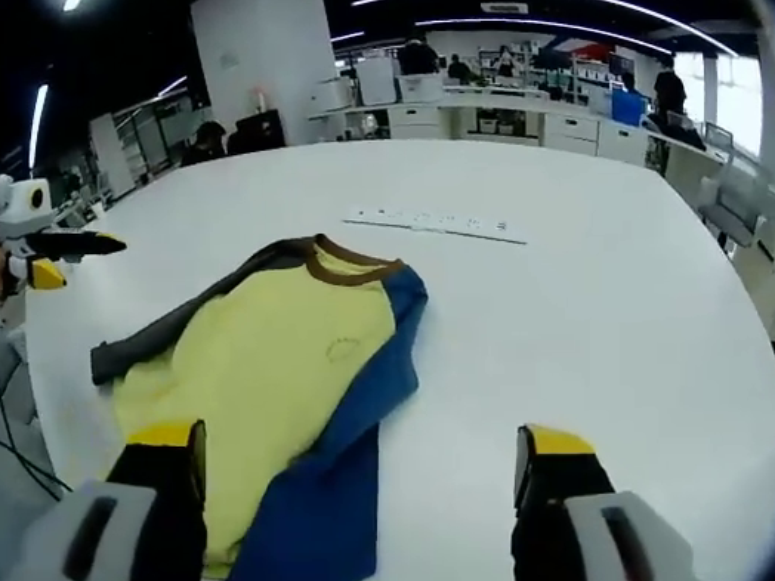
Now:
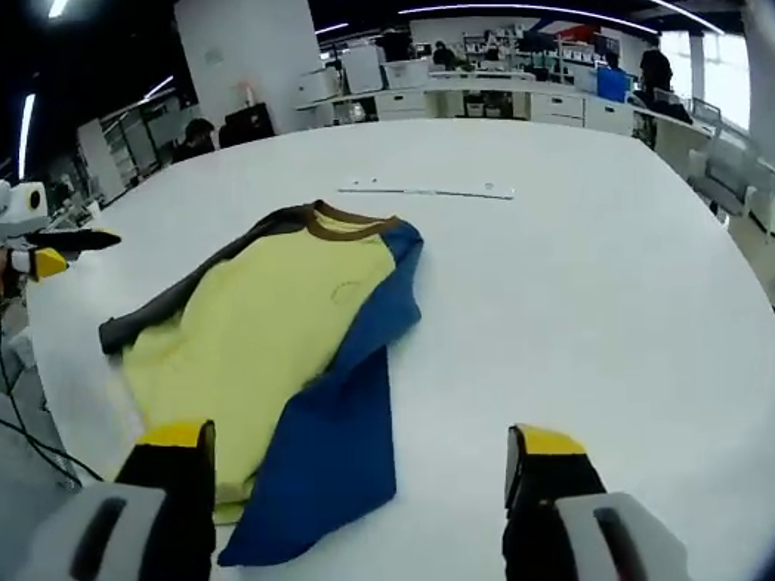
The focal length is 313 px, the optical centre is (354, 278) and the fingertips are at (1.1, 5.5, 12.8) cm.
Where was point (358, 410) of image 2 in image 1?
[343, 492]
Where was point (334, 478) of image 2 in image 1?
[318, 555]
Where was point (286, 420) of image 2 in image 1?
[270, 497]
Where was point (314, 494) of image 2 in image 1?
[297, 569]
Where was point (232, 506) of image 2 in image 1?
[219, 566]
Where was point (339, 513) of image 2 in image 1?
out of view
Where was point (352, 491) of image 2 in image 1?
[334, 567]
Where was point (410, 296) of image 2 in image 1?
[409, 361]
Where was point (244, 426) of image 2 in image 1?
[231, 493]
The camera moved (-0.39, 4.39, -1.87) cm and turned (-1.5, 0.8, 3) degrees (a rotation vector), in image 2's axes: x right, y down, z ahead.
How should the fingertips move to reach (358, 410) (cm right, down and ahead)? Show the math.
Same point in image 1: (343, 492)
Lens distortion: too large to triangulate
Estimated depth: about 19.1 cm
Right of the camera: about 0.3 cm
Down from the camera: about 8.6 cm
Offset = (right, down, depth) - fingertips = (0.3, 8.6, 19.1) - (1.1, 5.5, 12.8) = (-0.8, 3.1, 6.3) cm
Between the fingers? no
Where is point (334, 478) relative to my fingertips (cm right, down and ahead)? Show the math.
Same point in image 1: (318, 555)
Lens distortion: too large to triangulate
Estimated depth: about 15.0 cm
Right of the camera: about -1.1 cm
Down from the camera: about 11.2 cm
Offset = (right, down, depth) - fingertips = (-1.1, 11.2, 15.0) - (1.1, 5.5, 12.8) = (-2.2, 5.7, 2.2) cm
Between the fingers? no
